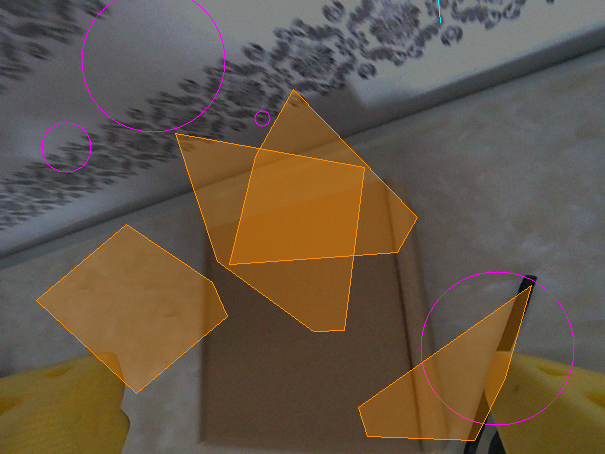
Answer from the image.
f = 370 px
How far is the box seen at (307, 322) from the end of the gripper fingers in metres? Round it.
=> 0.14 m
